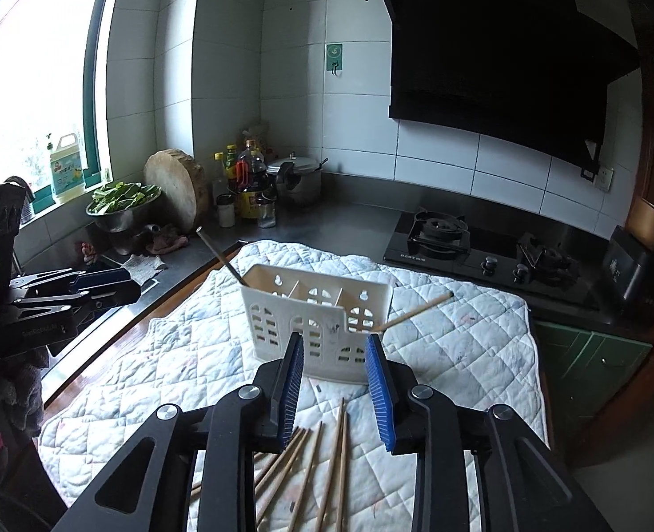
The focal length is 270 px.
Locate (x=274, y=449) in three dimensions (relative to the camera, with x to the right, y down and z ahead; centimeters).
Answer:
(-1.5, 5.3, 6.5)

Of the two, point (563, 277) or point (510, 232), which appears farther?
point (510, 232)

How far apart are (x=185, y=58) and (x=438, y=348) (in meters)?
1.17

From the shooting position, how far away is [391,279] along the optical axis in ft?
2.00

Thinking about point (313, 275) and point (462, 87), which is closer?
point (313, 275)

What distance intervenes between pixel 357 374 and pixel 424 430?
0.32 m

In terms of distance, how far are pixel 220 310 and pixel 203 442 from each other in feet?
1.57

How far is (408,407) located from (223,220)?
3.092ft

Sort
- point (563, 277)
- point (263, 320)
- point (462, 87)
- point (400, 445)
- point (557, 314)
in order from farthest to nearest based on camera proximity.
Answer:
point (462, 87)
point (563, 277)
point (557, 314)
point (263, 320)
point (400, 445)

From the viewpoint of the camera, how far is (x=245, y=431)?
64mm

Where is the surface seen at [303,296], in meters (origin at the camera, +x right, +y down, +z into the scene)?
(-0.033, 0.044, 0.389)

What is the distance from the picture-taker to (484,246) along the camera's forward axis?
33.80 inches

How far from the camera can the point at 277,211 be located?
41.37 inches

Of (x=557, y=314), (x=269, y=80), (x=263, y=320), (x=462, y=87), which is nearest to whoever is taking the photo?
(x=263, y=320)

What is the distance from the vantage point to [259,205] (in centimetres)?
90.2

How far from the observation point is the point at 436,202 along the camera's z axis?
3.407ft

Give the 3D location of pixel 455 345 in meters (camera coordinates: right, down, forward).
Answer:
(0.228, 0.140, 0.434)

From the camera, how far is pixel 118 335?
1.466ft

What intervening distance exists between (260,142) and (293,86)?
0.994 ft

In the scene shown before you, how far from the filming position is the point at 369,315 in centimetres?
37.7

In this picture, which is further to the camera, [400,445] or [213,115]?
[213,115]

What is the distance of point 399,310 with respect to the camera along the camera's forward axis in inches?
20.57

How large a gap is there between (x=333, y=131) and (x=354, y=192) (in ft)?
0.94
